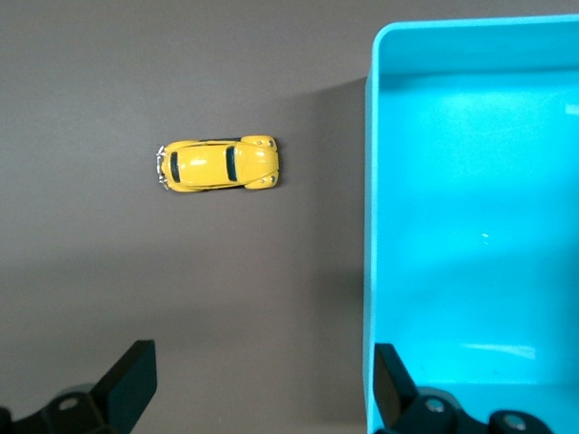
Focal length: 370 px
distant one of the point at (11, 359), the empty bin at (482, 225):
point at (11, 359)
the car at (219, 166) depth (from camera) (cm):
31.9
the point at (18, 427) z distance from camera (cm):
10.4
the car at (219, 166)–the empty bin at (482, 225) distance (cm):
24.8
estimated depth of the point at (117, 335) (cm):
38.6
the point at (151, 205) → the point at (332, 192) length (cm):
17.4
